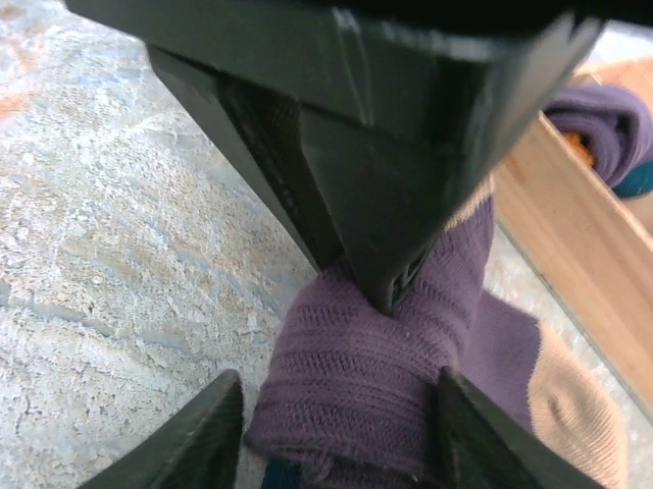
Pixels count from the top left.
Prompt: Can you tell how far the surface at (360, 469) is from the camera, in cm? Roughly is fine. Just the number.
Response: 9

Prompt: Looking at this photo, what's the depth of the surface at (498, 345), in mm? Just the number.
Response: 153

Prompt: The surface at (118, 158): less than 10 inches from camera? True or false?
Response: True.

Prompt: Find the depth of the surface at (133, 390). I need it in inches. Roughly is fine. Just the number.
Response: 4

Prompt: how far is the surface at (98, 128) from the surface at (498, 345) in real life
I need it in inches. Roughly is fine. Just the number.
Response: 7

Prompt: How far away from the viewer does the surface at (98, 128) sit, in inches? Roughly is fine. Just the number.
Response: 5

